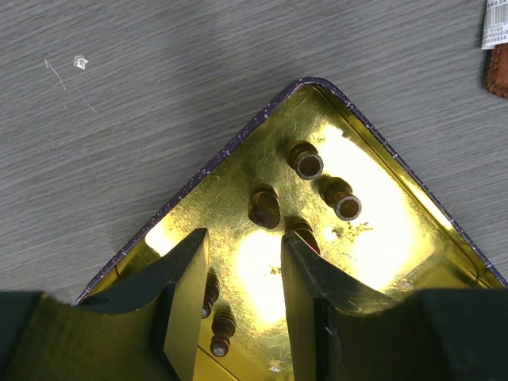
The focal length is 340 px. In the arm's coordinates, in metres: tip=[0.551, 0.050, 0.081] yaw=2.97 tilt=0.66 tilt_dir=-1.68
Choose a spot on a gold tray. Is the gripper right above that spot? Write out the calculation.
Gold tray: pixel (403, 249)
Where the gripper would land: (248, 204)
Error right in the picture ≈ 0.094 m
Error up in the picture ≈ -0.028 m
Picture right, in the arm's axes = (cos(yaw), sin(yaw)) = (cos(2.97), sin(2.97)) = (-0.985, 0.171)
Picture up, in the arm's axes = (-sin(yaw), cos(yaw)) = (-0.171, -0.985)
Move = error right · picture right + error up · picture up = 0.094 · (-0.985, 0.171) + (-0.028) · (-0.171, -0.985) = (-0.088, 0.044) m
Goal = tip + move = (0.551, 0.050) + (-0.088, 0.044) = (0.463, 0.094) m
Length of the move = √((-0.088)² + 0.044²) = 0.098 m
Lined up (within 0.02 m)? 0.098 ≥ 0.02, so no
